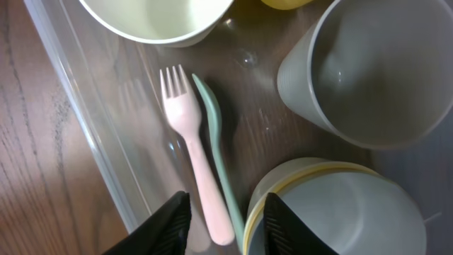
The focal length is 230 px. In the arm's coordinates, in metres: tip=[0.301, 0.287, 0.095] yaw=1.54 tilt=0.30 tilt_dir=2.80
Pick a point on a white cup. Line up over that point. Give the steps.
White cup: pixel (172, 23)
Spot straight below the gripper: (213, 151)
Offset right in the picture ≈ -0.032 m
Offset up in the picture ≈ 0.102 m
Picture right, in the arm's axes = (cos(yaw), sin(yaw)) = (cos(1.54), sin(1.54)) = (0.031, 1.000)
Picture up, in the arm's axes = (-sin(yaw), cos(yaw)) = (-1.000, 0.031)
Move = offset right · picture right + offset up · picture up = -0.032 · (0.031, 1.000) + 0.102 · (-1.000, 0.031) = (-0.103, -0.029) m
Goal = tip + move = (0.301, 0.287) + (-0.103, -0.029) = (0.198, 0.258) m
Distance to move = √((-0.103)² + (-0.029)²) = 0.107 m
Lined up before moving (within 0.02 m)? 0.107 ≥ 0.02, so no
